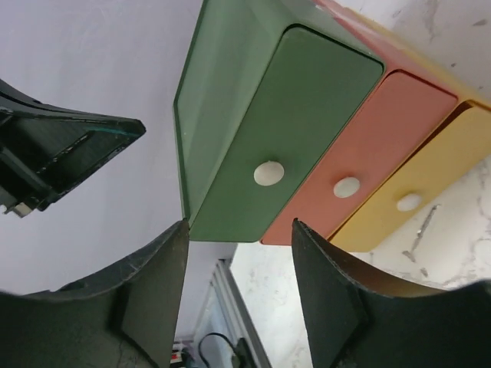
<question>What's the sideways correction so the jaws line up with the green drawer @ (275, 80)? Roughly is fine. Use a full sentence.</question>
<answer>The lateral move that lines the hand up with the green drawer @ (275, 80) is 19 mm to the right.</answer>
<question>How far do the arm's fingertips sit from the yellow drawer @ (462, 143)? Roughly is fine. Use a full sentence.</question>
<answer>Measured at the fingertips, my distance to the yellow drawer @ (462, 143) is 198 mm.</answer>
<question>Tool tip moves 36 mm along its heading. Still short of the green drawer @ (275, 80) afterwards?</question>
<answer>yes</answer>
